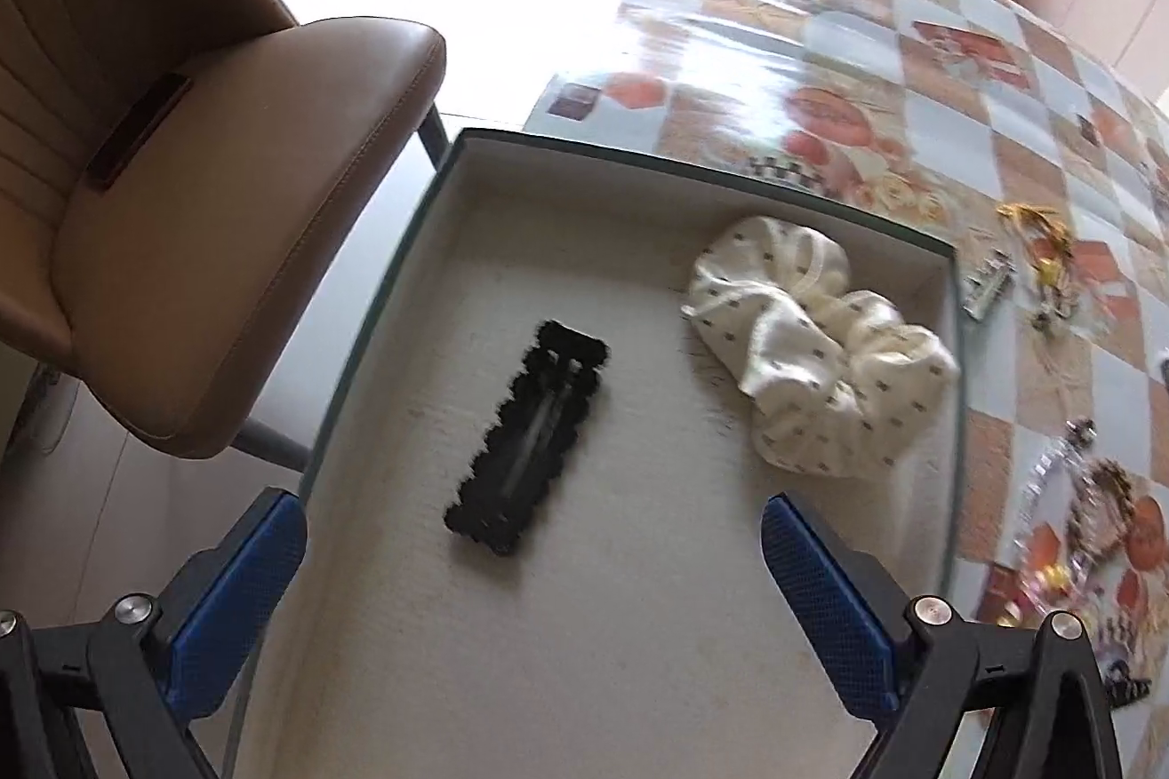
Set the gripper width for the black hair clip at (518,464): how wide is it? 0.026 m or so.
